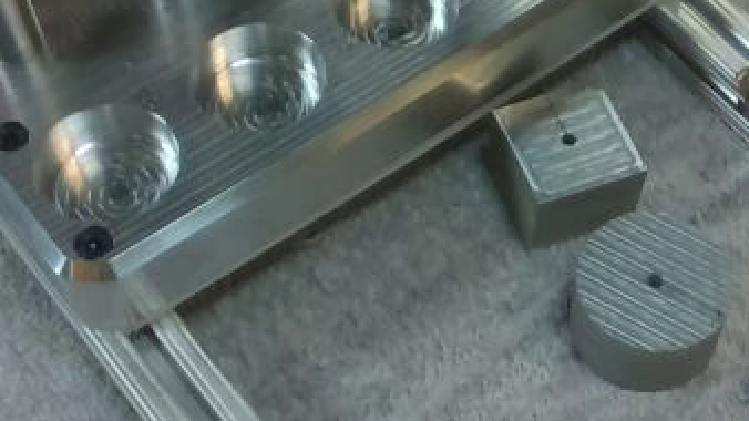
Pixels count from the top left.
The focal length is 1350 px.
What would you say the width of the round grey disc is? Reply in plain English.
My estimate is 4.6 cm.
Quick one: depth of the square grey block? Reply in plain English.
41.8 cm.
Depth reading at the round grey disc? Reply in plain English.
Its depth is about 39.5 cm.
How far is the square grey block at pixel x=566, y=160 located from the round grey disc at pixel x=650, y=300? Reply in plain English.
About 5.4 cm.
